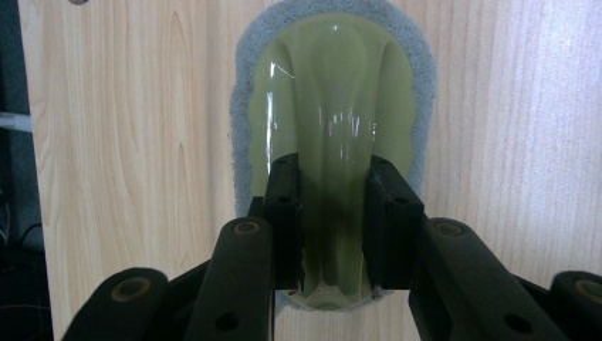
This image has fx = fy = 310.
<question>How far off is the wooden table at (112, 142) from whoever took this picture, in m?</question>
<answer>0.264</answer>
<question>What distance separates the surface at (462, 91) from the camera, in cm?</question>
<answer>16.9</answer>
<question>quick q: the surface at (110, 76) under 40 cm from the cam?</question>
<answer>Yes</answer>
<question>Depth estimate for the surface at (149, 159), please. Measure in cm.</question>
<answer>25.2</answer>
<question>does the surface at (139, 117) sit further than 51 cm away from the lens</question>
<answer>No</answer>
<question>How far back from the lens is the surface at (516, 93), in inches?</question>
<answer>6.3</answer>
